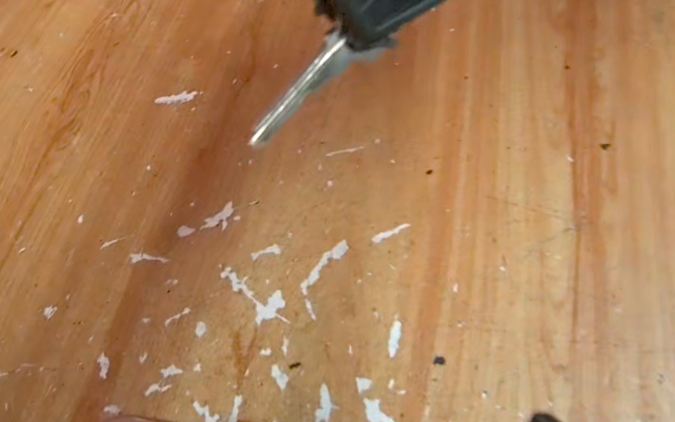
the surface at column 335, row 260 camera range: 273 millimetres
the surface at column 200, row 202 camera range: 295 millimetres
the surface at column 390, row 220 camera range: 280 millimetres
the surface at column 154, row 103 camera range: 331 millimetres
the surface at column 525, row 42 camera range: 321 millimetres
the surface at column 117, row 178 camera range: 308 millimetres
